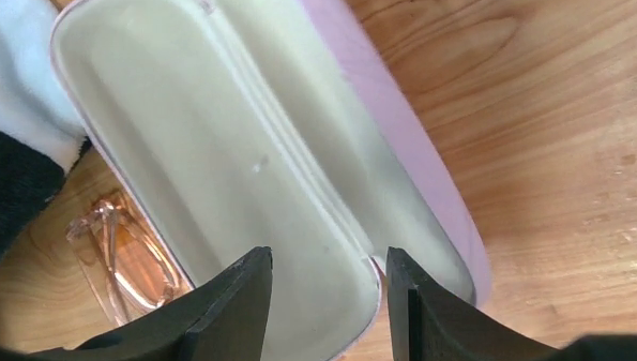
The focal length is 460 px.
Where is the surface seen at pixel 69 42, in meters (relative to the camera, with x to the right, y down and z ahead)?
(-0.090, -0.050, 0.173)

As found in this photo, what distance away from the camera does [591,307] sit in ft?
0.488

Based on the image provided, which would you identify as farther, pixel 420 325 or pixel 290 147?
pixel 290 147

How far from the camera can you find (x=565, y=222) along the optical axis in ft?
0.479

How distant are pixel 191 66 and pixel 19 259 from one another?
0.215 m

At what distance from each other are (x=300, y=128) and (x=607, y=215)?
107mm

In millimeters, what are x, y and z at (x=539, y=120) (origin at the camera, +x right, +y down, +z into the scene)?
(70, -19, 143)

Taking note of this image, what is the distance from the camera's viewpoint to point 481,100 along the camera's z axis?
0.149 metres

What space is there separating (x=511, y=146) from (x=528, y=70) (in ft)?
0.080

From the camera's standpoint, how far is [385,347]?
19.2 centimetres

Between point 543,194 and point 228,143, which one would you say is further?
point 228,143

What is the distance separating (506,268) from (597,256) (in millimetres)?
29

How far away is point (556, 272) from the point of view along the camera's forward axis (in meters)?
0.152

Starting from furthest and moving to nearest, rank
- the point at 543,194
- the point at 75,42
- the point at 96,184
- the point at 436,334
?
the point at 96,184 → the point at 75,42 → the point at 543,194 → the point at 436,334

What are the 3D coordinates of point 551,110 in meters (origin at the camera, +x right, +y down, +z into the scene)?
(0.073, -0.022, 0.140)

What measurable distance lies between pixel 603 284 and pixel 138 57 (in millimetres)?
185

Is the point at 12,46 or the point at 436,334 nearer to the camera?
the point at 436,334

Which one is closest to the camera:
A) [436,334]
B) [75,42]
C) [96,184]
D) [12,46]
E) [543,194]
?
[436,334]

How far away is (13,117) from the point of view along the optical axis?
197mm

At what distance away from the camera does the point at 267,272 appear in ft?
0.446

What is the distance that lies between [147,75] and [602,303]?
0.600 ft

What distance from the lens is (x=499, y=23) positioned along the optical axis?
0.464 feet

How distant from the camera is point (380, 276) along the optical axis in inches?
6.78
